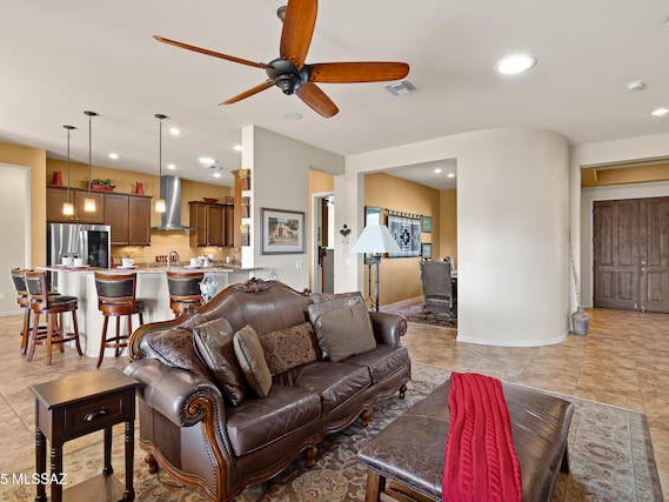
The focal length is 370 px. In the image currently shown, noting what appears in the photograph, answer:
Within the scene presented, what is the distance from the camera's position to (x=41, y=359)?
4.32 meters

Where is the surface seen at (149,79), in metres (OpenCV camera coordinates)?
(-1.72, -1.61, 3.49)

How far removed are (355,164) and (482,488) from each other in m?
5.47

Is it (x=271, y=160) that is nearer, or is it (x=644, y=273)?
(x=271, y=160)

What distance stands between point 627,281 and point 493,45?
22.6ft

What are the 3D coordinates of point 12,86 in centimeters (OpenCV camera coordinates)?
(-317, -162, 371)

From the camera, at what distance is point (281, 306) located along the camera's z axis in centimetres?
298

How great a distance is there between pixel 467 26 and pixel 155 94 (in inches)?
120

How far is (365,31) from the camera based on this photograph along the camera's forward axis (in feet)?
8.78

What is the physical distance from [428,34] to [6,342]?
6.20 metres

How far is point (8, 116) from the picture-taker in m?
4.61

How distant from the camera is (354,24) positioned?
8.52ft

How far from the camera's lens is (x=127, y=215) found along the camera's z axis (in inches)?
301

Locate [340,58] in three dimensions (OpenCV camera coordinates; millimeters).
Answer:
(51, -1599, 3070)

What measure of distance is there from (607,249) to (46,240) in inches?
416

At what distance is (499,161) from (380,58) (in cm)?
266

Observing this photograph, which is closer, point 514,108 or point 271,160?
point 514,108

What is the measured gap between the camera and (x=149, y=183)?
8.36 m

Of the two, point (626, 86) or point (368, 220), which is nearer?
point (626, 86)

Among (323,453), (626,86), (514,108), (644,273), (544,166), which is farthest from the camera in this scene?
(644,273)

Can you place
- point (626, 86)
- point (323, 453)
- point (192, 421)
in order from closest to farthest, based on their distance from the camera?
point (192, 421), point (323, 453), point (626, 86)

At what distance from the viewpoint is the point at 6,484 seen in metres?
2.09

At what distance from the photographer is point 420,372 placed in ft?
12.8
